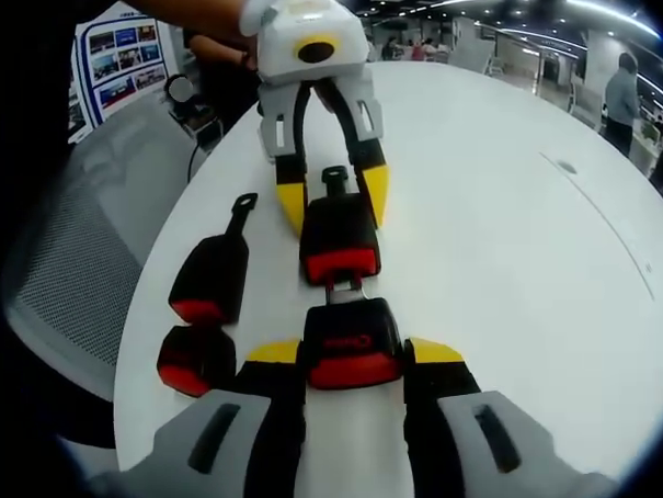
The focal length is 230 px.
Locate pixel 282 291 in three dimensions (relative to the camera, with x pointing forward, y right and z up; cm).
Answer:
(16.0, -3.5, -3.0)

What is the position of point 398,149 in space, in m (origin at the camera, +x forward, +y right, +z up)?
(0.269, 0.085, 0.127)

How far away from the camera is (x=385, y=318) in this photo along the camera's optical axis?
0.117m

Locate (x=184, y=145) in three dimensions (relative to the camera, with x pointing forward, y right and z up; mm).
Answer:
(333, -274, 187)

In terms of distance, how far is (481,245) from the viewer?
154 mm

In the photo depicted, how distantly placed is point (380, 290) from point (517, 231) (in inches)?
5.36

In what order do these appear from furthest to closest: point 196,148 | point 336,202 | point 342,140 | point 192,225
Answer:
point 196,148 → point 342,140 → point 192,225 → point 336,202

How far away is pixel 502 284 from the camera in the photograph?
12.9 cm

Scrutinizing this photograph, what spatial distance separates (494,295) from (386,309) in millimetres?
79

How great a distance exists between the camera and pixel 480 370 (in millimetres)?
99

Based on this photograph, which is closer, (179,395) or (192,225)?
(179,395)

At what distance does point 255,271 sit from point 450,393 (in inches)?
6.18

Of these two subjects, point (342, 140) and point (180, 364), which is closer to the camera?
point (180, 364)

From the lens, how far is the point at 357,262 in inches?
5.63

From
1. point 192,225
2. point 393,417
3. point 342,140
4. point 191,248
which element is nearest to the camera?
point 393,417

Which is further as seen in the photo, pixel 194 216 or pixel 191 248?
pixel 194 216

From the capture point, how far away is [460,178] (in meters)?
0.213

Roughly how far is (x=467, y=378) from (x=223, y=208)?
0.886ft

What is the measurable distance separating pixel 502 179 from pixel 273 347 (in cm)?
27.4

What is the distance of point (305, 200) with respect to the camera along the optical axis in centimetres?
18.0

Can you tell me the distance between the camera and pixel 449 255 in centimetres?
15.5

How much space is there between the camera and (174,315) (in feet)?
0.522

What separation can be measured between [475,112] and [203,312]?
556 millimetres
